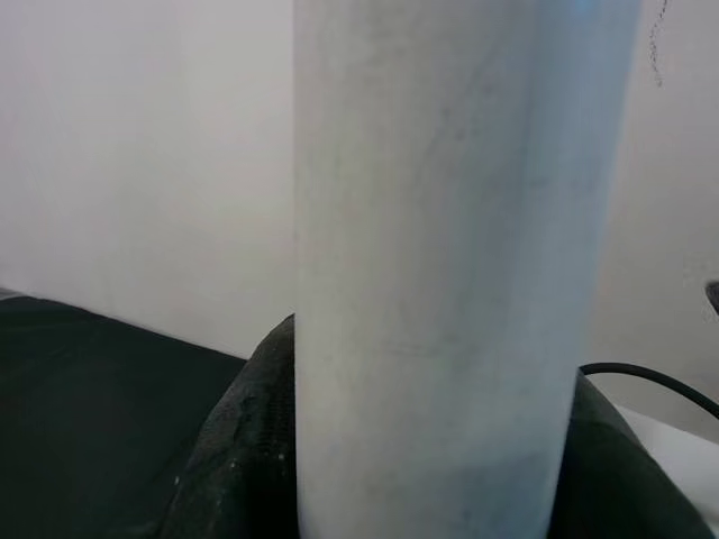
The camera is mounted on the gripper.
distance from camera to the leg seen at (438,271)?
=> 5.4 cm
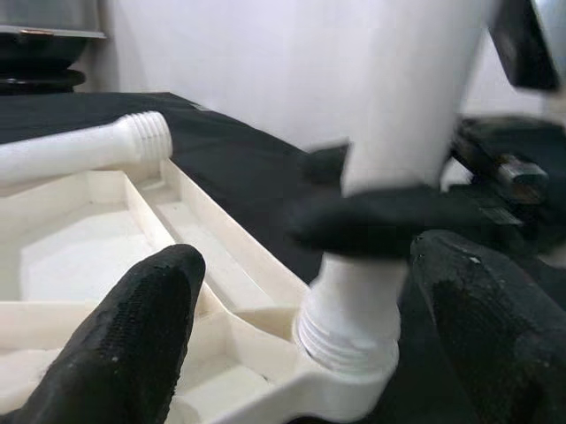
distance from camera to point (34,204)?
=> 28.6 cm
